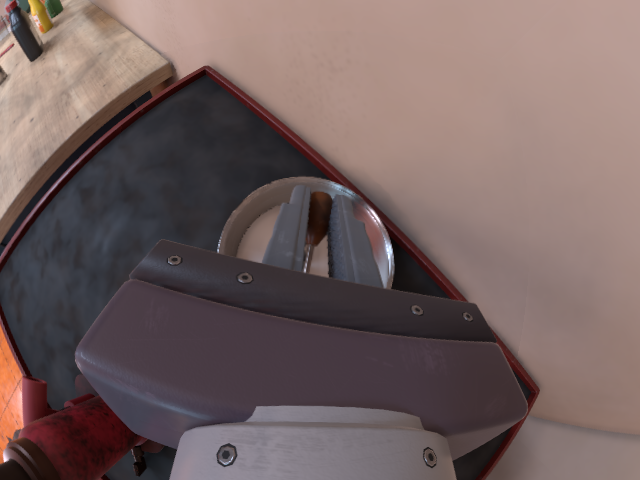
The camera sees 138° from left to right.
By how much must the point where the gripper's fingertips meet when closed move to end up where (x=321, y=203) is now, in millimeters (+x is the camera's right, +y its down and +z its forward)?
(2, 0, -11)

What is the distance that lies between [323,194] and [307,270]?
0.051 meters

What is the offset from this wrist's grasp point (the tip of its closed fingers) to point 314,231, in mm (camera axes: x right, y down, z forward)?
(-3, 18, -15)

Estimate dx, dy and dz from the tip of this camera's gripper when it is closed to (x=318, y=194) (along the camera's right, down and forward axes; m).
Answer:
(0.000, -0.006, -0.009)

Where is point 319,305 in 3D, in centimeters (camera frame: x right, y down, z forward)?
(0.0, 1.7, 6.7)

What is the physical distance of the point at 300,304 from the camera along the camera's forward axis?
0.215ft

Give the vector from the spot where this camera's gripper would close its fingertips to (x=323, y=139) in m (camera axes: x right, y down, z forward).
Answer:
(0.004, -0.081, 0.081)

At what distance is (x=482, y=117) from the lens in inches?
5.06

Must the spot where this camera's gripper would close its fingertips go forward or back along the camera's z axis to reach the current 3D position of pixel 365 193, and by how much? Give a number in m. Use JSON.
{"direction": "forward", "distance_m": 0.099}

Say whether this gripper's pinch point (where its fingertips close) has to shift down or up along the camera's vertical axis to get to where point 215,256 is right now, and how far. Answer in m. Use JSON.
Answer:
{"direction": "down", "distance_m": 0.028}

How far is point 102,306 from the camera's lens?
0.671ft

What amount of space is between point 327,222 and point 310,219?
1.2cm

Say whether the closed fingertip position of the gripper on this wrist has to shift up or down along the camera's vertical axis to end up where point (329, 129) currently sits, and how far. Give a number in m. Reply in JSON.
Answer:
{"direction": "up", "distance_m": 0.085}

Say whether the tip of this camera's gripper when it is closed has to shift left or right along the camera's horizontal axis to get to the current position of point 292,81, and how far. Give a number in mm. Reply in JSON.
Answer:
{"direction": "left", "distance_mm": 26}

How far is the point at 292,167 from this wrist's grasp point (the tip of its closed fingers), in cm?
11.7

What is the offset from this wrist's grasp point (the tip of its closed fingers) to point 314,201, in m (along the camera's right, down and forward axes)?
(-0.003, -0.002, -0.010)

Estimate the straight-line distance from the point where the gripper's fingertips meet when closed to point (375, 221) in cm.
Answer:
7.5

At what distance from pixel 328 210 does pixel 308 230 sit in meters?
0.019

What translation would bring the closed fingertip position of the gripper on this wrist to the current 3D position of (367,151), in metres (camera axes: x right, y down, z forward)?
(0.044, -0.057, 0.047)

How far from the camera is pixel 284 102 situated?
262mm
